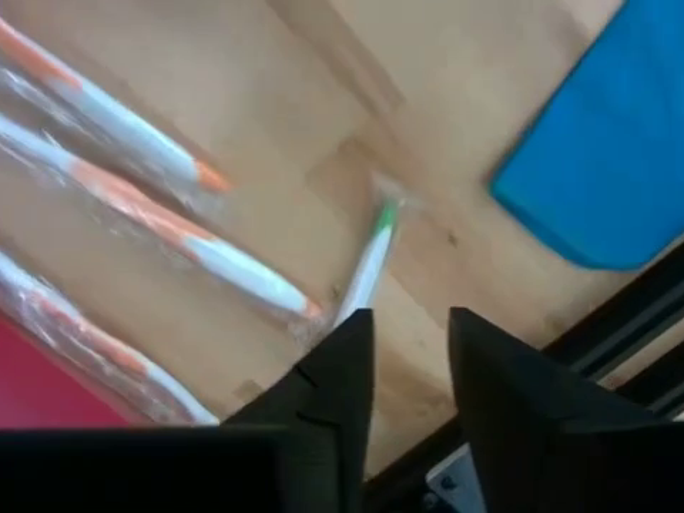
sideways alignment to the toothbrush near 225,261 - 75 mm left
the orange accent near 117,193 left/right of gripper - left
